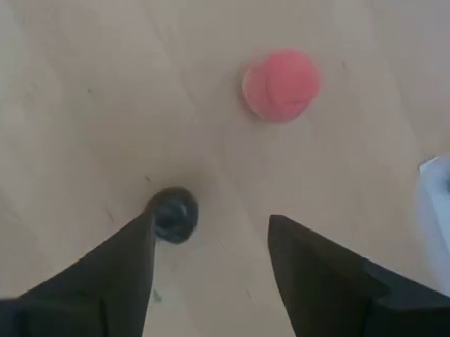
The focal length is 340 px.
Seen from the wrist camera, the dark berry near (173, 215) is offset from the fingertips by 16mm left.
